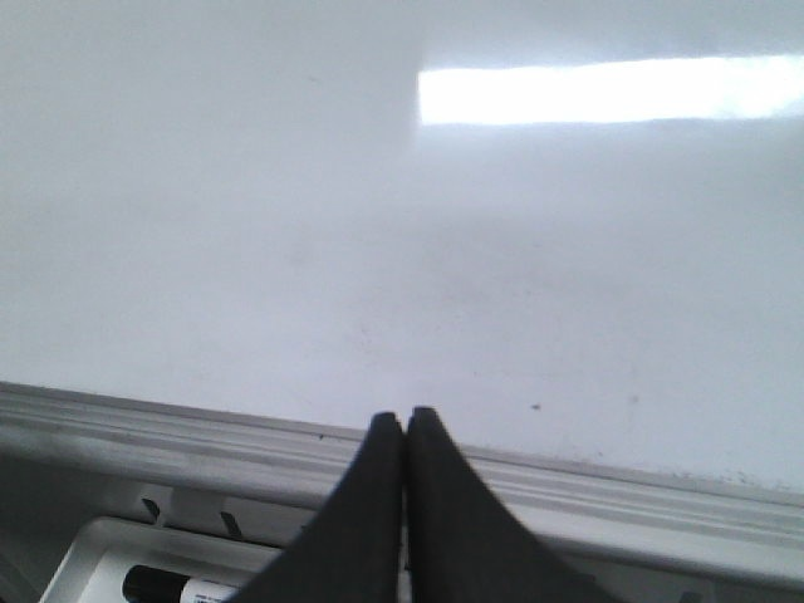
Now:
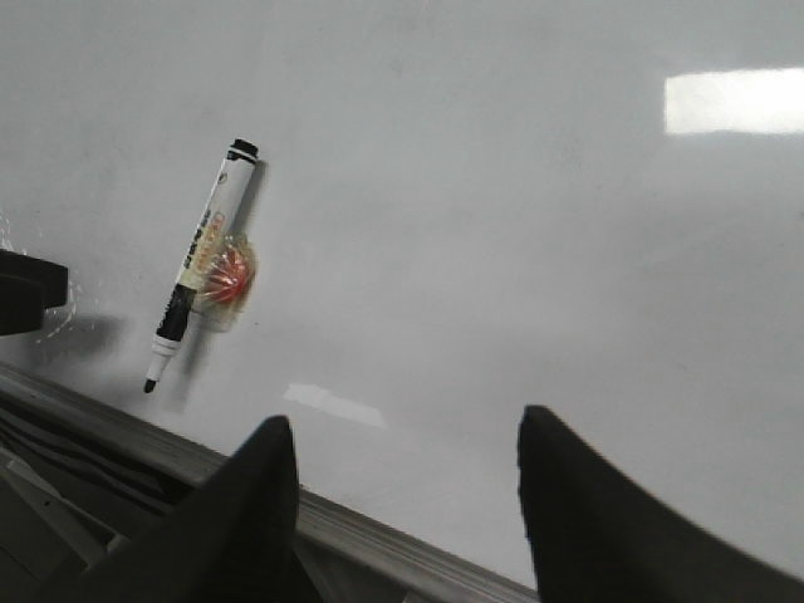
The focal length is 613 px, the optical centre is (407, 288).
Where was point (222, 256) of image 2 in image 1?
out of view
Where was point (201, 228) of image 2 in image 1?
out of view
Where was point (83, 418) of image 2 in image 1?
out of view
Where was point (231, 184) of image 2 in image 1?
out of view
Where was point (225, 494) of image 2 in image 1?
on the gripper
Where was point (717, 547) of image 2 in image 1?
on the gripper
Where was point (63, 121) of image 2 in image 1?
out of view
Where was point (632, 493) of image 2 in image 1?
on the gripper
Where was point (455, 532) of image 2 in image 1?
[74, 351]
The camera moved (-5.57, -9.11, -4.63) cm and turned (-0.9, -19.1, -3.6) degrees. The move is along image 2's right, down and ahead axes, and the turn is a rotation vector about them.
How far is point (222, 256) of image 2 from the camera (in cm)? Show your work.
In image 1: out of view, so can't triangulate
Depth by eye ≈ 32.2 cm
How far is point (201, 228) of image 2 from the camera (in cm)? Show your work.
In image 1: out of view, so can't triangulate
Depth by eye ≈ 31.9 cm
